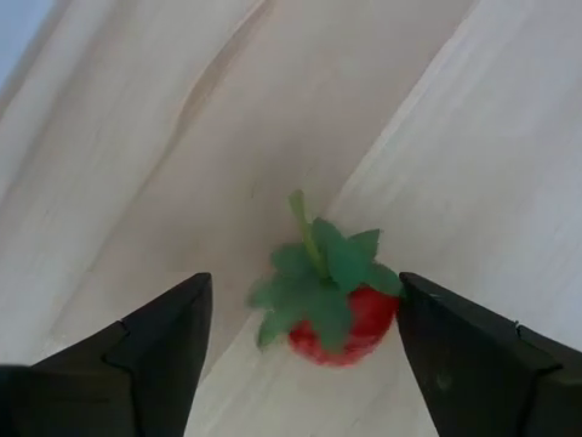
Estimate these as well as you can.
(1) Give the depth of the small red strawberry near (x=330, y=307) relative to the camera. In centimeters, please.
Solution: 10.0cm
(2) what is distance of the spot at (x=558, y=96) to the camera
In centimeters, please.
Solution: 11.5cm
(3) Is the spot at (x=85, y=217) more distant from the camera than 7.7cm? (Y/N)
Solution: Y
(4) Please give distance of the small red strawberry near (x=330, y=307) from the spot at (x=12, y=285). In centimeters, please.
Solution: 9.5cm
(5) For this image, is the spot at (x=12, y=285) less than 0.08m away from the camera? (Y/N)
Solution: N
